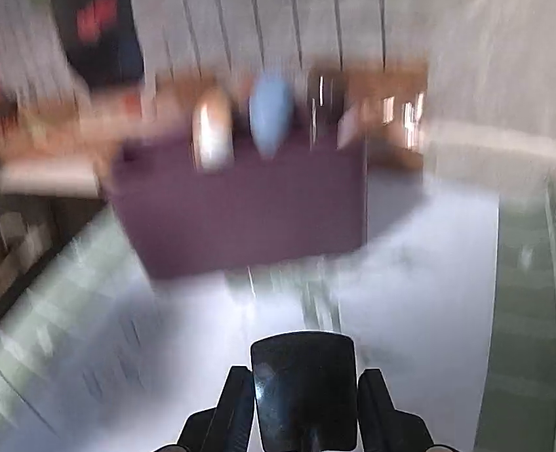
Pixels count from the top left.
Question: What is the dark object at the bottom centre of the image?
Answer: It appears to be the black gripper of the robot or hand-held device carrying the camera.

Question: Depth comparison between the point at x=305, y=395 and pixel x=58, y=188: which is farther?
Answer: Pixel x=58, y=188 is further away.

Question: What is the depth value of pixel x=266, y=286?
Answer: About 29.5 cm from the camera.

Question: Can you tell if pixel x=69, y=49 is more than 92 cm away from the camera? Yes or no?
Answer: No.

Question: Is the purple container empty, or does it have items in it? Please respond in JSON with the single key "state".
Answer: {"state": "has items in it"}

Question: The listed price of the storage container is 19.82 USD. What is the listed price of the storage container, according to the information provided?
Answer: The listed price of the storage container is 19.82 USD.

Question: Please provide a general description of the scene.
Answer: The blurred image shows a white surface with green areas along its sides, on which a purple, box-like container stands. Several rounded objects, including orange-and-white, blue and dark ones, are visible at the top of the container. A black gripper is in the foreground, and a pale wall and some brownish shapes lie in the background.

